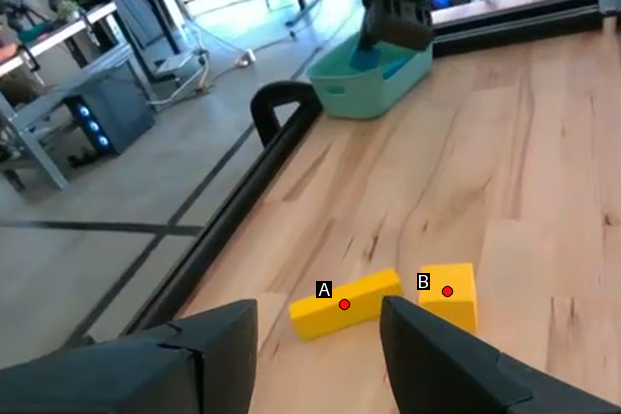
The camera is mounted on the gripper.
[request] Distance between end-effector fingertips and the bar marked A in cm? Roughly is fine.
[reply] ~19 centimetres
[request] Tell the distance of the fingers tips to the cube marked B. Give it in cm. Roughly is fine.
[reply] ~18 centimetres
